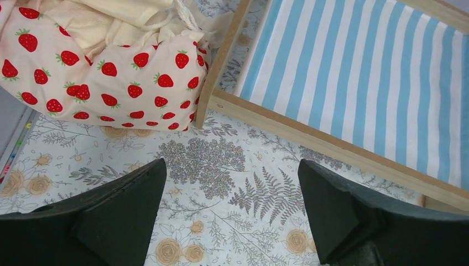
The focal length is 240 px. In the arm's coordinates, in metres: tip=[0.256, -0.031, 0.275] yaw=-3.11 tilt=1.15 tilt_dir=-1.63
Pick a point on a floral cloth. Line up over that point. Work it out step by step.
Floral cloth: pixel (225, 225)
Going straight down, the gripper lands at: (203, 187)
Gap right in the image ≈ 0.038 m
Gap up in the image ≈ -0.062 m
Image right, in the arm's axes = (cos(yaw), sin(yaw)) = (cos(-3.11), sin(-3.11)) = (-1.000, -0.032)
Image up, in the arm's axes = (-sin(yaw), cos(yaw)) = (0.032, -1.000)
Move = gap right * image right + gap up * image up = 0.038 * (-1.000, -0.032) + (-0.062) * (0.032, -1.000) = (-0.040, 0.061) m
New position = tip + move = (0.256, -0.031) + (-0.040, 0.061) = (0.216, 0.030) m
Length of the move = sqrt((-0.040)^2 + 0.061^2) = 0.073 m
Lined up before moving (within 0.02 m)? 0.073 >= 0.02, so no
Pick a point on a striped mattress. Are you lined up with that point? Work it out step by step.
Striped mattress: pixel (355, 66)
Going straight down, the gripper lands at: (203, 187)
Gap right in the image ≈ 0.258 m
Gap up in the image ≈ 0.207 m
Image right, in the arm's axes = (cos(yaw), sin(yaw)) = (cos(-3.11), sin(-3.11)) = (-1.000, -0.032)
Image up, in the arm's axes = (-sin(yaw), cos(yaw)) = (0.032, -1.000)
Move = gap right * image right + gap up * image up = 0.258 * (-1.000, -0.032) + 0.207 * (0.032, -1.000) = (-0.251, -0.215) m
New position = tip + move = (0.256, -0.031) + (-0.251, -0.215) = (0.005, -0.246) m
Length of the move = sqrt((-0.251)^2 + (-0.215)^2) = 0.330 m
Lined up (within 0.02 m)? 0.330 >= 0.02, so no
